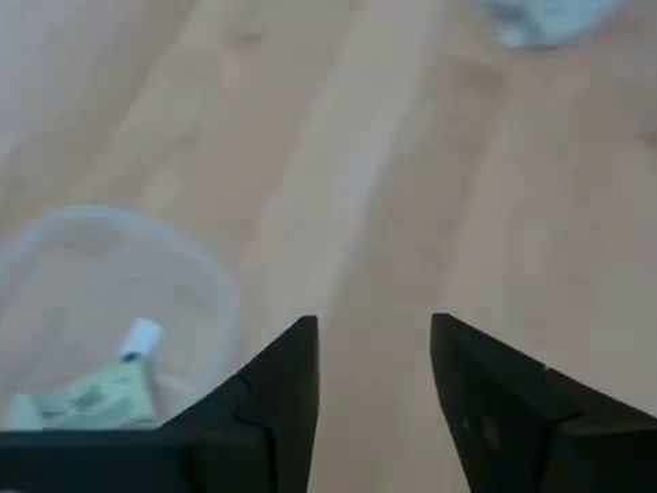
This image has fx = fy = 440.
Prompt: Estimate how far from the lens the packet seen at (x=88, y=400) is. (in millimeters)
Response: ~192mm

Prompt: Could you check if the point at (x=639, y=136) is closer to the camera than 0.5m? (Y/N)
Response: Y

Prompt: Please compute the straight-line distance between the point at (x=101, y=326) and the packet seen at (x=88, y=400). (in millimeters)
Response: ~33mm

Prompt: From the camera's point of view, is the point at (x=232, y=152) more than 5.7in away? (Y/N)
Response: Y

